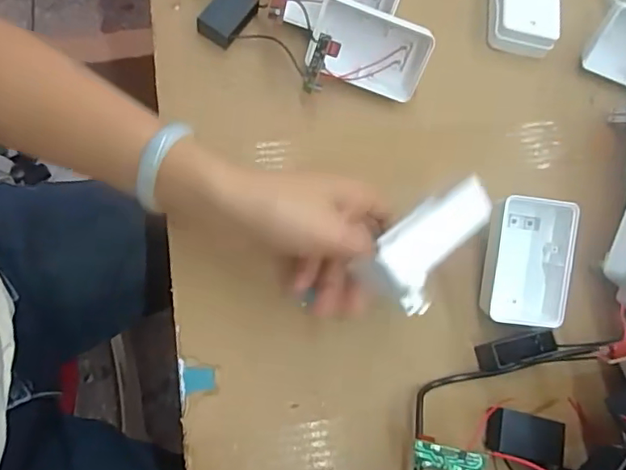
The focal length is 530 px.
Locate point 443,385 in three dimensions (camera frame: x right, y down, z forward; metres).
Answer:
(0.092, 0.106, 0.375)

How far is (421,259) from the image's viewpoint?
1.035 feet

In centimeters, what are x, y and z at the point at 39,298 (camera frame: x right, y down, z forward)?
(-27.2, 6.3, 52.4)

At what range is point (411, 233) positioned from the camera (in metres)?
0.32

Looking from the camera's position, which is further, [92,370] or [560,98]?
[92,370]

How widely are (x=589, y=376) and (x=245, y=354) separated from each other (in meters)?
0.26

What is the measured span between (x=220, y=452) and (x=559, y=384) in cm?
25.0

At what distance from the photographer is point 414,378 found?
1.228 feet

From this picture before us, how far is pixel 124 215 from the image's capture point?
19.77 inches

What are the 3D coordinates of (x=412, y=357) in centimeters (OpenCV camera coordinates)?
(7.0, 8.7, 37.6)

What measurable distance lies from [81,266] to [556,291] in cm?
41.7

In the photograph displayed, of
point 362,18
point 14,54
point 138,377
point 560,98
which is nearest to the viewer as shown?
point 14,54

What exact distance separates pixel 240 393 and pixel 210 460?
0.04 m

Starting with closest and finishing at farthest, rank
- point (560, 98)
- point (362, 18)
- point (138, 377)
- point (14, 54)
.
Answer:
point (14, 54) < point (362, 18) < point (560, 98) < point (138, 377)

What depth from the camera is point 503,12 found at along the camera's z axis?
0.45 meters

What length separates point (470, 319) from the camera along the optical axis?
0.39 m

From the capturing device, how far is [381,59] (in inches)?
16.85

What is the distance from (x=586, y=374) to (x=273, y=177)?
279 mm

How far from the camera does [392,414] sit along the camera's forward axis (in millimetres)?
367

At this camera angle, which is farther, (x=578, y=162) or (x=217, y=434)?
(x=578, y=162)

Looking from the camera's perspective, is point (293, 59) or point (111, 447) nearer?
point (293, 59)

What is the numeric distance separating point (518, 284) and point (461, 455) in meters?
0.14

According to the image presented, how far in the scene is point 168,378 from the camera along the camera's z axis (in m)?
1.05
